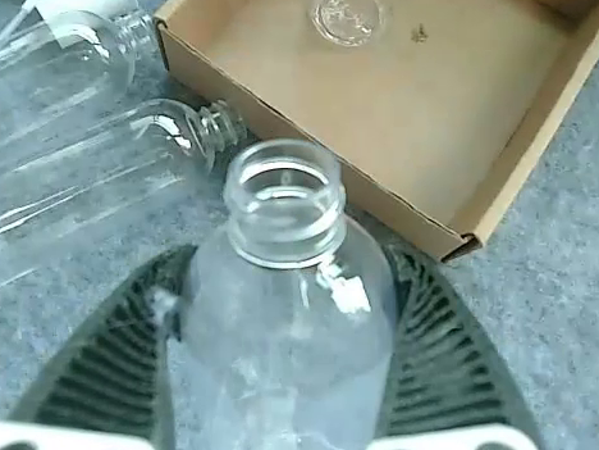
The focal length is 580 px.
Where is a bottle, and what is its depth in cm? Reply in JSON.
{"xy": [288, 316], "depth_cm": 10.2}
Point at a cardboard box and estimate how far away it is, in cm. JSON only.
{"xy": [439, 123], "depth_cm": 26.4}
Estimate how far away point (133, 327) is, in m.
0.098
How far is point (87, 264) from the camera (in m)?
0.227
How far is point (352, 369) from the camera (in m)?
0.105
